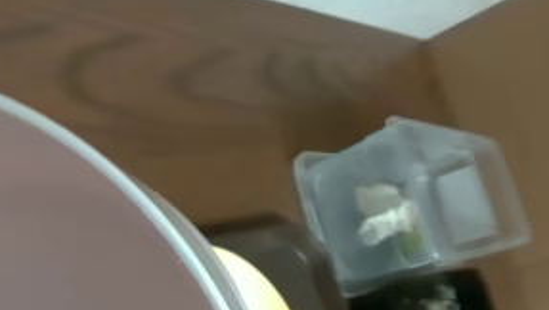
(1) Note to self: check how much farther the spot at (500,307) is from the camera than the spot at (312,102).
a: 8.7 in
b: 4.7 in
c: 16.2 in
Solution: a: 8.7 in
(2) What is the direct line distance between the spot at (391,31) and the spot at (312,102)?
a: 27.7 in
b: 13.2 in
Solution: b: 13.2 in
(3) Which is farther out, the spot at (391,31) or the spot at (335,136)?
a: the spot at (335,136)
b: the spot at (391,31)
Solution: b: the spot at (391,31)
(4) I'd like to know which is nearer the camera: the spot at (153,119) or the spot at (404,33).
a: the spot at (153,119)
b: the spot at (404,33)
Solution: a: the spot at (153,119)
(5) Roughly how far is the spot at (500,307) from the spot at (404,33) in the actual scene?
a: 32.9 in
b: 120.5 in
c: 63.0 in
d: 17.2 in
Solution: d: 17.2 in
